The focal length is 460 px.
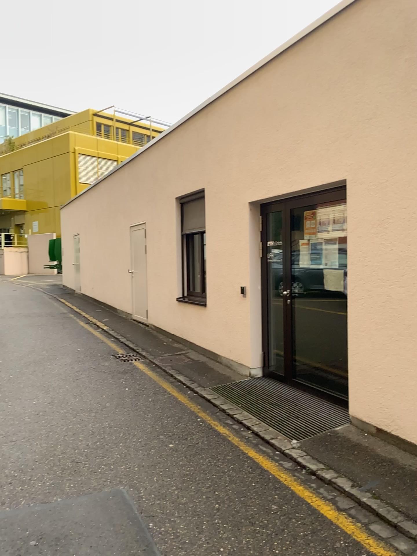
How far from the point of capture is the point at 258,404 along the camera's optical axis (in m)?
4.75

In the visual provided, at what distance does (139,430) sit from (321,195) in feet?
9.52

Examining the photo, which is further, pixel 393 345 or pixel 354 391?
pixel 354 391

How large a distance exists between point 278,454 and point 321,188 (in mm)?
2532

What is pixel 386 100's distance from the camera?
3.69 metres

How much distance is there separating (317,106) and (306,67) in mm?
460

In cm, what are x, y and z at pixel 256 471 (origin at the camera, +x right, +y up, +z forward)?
(36, -146, 338)

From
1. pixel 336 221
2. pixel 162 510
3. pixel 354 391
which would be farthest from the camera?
pixel 336 221

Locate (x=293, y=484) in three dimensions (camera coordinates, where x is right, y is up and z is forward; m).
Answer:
(0.59, -1.47, 3.18)

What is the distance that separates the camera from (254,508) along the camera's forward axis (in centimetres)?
292

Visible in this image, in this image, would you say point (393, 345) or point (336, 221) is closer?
point (393, 345)

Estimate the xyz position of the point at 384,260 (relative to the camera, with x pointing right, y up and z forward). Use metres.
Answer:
(1.44, 0.09, 3.76)

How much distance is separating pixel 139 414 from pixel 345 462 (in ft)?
6.62

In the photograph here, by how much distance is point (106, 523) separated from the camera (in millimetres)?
2684

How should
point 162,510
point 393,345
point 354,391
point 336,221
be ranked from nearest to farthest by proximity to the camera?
point 162,510
point 393,345
point 354,391
point 336,221

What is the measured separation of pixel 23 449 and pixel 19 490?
625 mm

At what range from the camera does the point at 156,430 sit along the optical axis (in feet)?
13.6

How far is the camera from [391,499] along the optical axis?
2969 millimetres

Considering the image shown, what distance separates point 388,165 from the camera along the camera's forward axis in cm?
369

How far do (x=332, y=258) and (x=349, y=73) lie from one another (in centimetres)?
171

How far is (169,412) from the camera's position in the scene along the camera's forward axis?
15.0 ft

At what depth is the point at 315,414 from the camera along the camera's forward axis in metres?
4.33
